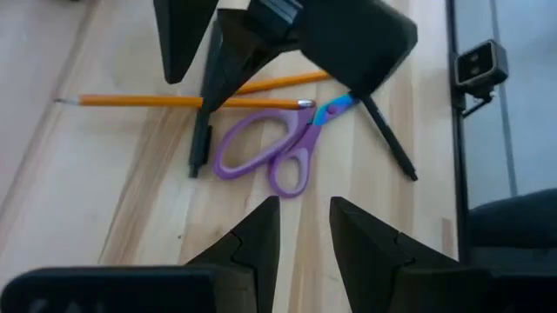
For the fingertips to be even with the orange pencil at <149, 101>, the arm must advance 90 mm.
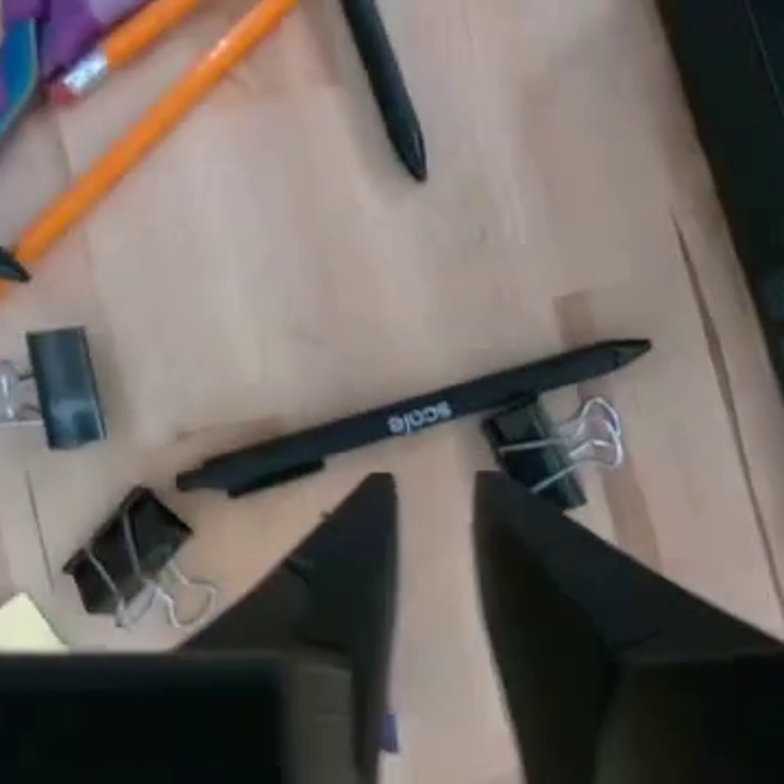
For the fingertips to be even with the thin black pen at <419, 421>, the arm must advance 92 mm.
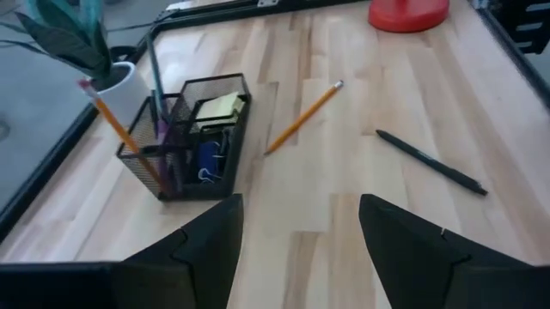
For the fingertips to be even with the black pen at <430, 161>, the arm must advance 224 mm.
